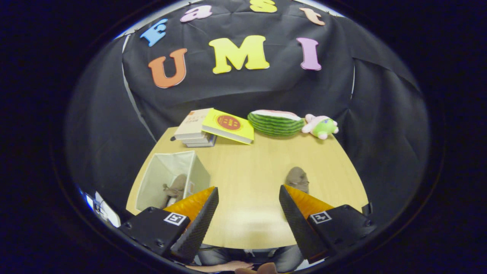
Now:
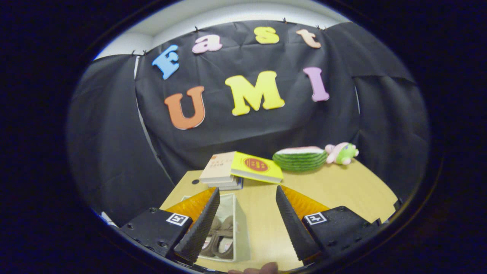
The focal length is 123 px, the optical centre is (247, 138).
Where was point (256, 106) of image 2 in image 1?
[238, 65]
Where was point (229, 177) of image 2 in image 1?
[201, 133]
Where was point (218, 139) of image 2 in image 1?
[197, 96]
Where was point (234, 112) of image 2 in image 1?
[215, 71]
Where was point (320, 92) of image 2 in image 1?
[311, 61]
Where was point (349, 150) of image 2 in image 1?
[328, 124]
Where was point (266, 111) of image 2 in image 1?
[248, 71]
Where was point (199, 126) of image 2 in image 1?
[179, 84]
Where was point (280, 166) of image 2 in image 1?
[253, 127]
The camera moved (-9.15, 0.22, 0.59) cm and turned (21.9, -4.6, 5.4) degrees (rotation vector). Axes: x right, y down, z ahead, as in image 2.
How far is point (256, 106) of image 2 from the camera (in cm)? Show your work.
In image 1: (238, 65)
Lens distortion: too large to triangulate
Depth ≈ 75.4 cm
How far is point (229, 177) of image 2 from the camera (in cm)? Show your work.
In image 1: (201, 133)
Lens distortion: too large to triangulate
Depth ≈ 53.3 cm
